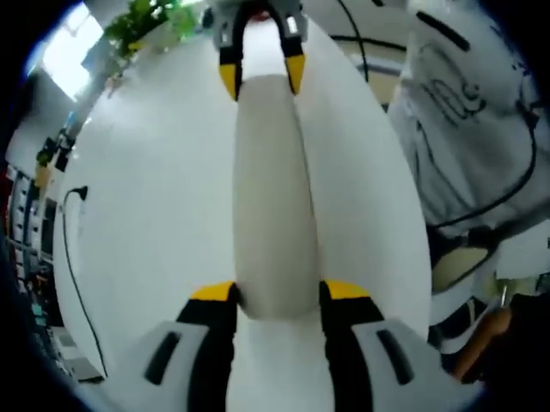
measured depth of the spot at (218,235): 16 centimetres
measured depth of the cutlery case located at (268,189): 11 centimetres
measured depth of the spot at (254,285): 10 centimetres
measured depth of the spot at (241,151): 13 centimetres
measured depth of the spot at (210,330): 6 centimetres
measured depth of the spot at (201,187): 17 centimetres
